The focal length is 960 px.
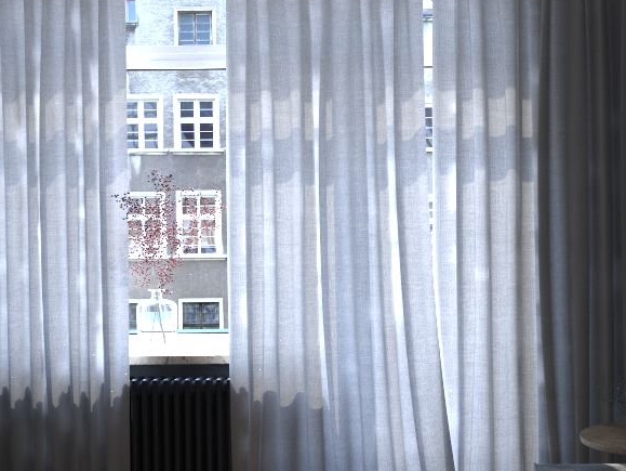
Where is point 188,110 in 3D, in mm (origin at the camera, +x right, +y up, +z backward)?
(-580, 583, -4599)

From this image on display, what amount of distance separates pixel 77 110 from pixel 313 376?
1519mm

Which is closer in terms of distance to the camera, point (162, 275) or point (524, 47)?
point (524, 47)

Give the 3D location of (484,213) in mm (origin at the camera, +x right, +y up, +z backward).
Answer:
(740, 94, -4088)

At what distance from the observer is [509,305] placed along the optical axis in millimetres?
4078

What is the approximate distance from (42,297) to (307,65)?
1500 millimetres

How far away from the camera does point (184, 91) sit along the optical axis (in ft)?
15.1

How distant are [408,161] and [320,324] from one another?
791 mm

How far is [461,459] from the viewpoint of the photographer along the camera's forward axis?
4.04 metres

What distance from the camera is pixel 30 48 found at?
4.23 metres

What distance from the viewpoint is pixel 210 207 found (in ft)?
15.0

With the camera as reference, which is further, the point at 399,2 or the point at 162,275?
the point at 162,275

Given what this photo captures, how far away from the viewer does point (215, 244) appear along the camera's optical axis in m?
4.58

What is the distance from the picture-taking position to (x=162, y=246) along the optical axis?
4.60 meters

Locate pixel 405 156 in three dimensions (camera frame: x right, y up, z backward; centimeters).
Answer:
(40, 34, -407)

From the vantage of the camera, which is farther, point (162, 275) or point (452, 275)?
point (162, 275)

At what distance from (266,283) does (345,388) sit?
57 centimetres

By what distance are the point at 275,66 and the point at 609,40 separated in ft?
4.73

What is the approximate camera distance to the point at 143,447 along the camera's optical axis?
13.9 feet

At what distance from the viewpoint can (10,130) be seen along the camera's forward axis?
423 cm

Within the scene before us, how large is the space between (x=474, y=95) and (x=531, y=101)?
0.81 feet
